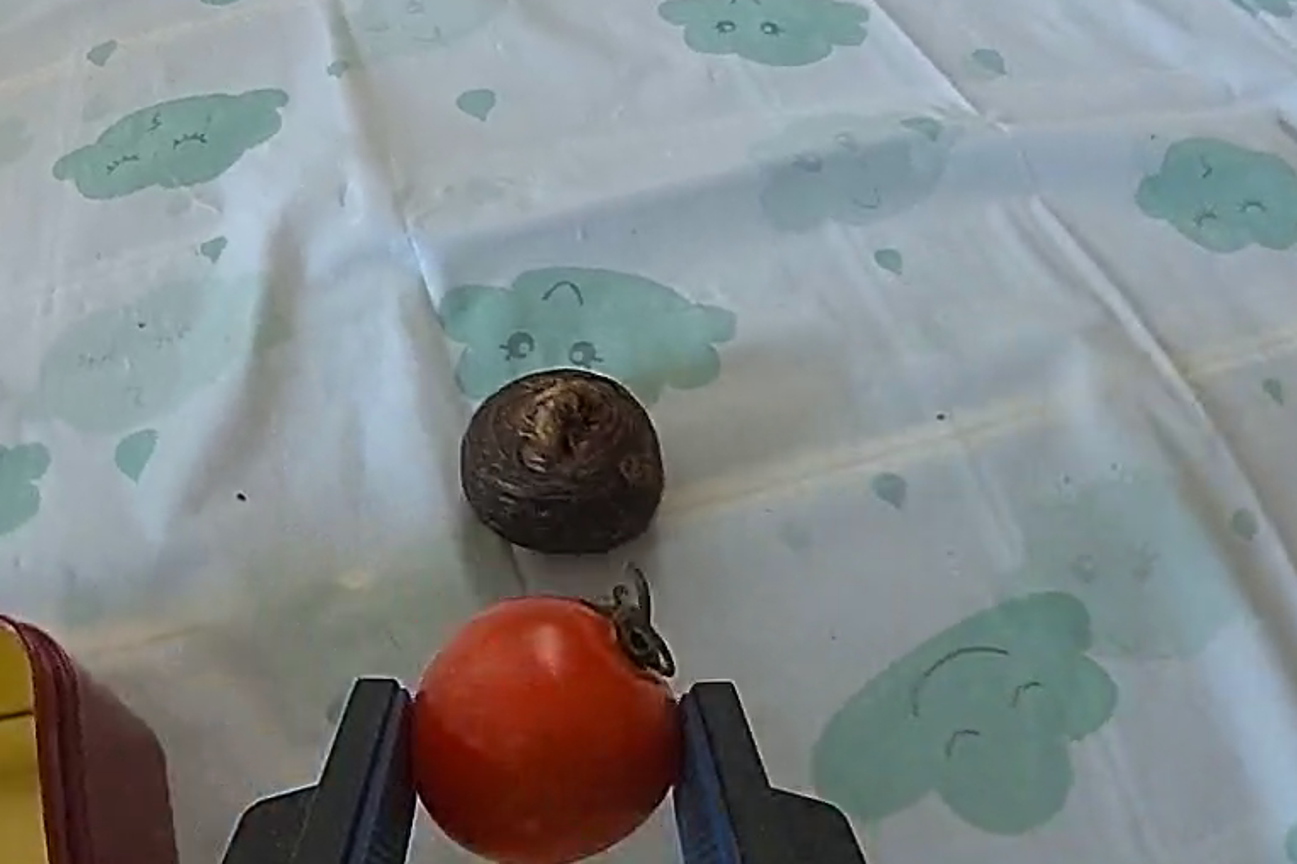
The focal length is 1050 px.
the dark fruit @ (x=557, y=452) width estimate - 38 mm
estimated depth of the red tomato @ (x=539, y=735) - 106 mm
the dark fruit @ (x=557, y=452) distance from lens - 195 mm
